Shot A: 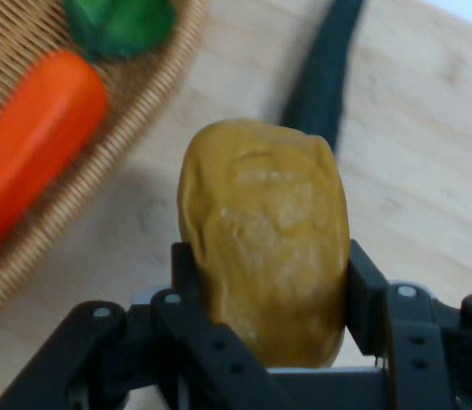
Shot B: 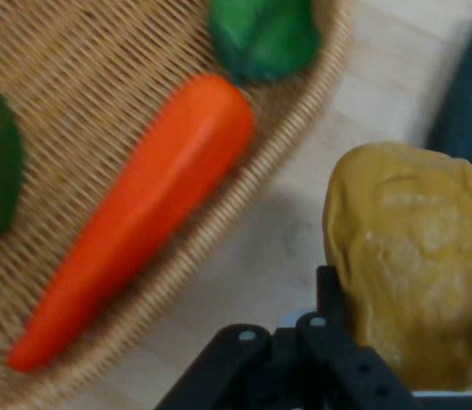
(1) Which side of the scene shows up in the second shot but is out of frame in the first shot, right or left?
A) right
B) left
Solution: B
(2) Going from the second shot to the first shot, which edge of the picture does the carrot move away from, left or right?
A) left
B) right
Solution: B
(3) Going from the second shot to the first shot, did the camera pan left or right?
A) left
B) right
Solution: B
